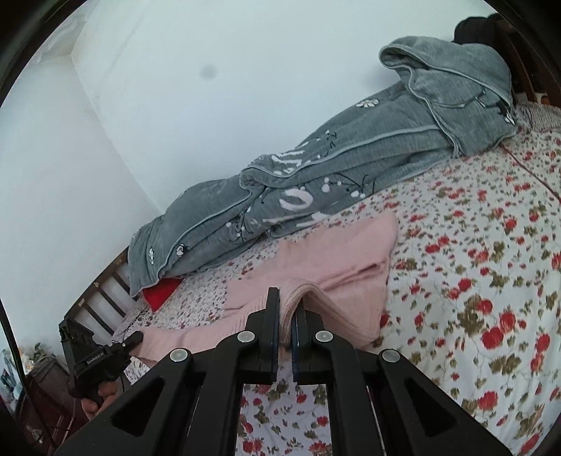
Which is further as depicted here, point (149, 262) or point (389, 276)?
point (149, 262)

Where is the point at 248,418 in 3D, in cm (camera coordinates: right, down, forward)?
(-4.9, 24.6, 21.7)

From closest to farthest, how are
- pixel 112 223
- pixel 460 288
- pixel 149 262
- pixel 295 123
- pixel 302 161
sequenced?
pixel 460 288, pixel 302 161, pixel 295 123, pixel 149 262, pixel 112 223

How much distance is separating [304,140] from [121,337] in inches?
48.65

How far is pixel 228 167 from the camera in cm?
99.7

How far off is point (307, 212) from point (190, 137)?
2.626ft

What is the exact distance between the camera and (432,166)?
0.422m

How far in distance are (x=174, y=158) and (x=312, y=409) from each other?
1.269 m

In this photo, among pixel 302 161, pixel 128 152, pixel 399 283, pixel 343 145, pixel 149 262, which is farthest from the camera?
pixel 128 152

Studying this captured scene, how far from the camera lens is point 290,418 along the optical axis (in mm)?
190

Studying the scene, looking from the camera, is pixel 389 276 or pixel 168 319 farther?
pixel 168 319

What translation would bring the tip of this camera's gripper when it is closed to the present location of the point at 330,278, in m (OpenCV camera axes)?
(0.070, 0.025, 0.202)

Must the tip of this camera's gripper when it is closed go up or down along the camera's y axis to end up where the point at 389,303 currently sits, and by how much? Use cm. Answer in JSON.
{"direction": "down", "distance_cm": 4.2}

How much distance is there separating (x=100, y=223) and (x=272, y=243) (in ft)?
3.521

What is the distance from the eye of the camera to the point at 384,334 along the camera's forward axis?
205 millimetres

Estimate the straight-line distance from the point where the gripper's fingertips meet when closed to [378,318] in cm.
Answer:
15.5

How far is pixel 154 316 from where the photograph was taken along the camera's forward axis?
83.7 centimetres

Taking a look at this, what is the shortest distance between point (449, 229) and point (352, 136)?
1.202 feet

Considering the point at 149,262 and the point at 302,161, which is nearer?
the point at 302,161

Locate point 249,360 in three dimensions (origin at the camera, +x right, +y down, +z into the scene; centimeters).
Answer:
(-1.3, 4.5, 7.0)

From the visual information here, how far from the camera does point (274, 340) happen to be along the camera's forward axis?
0.080 meters

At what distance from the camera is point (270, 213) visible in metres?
0.637

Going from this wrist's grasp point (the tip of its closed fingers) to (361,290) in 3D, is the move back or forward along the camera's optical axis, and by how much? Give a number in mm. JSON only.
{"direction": "forward", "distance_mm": 150}

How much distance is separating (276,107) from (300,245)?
619 mm

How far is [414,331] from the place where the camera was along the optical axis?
18.0 cm

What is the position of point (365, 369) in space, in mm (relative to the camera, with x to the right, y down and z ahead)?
(29, 46, 63)

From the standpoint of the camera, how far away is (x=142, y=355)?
0.252 meters
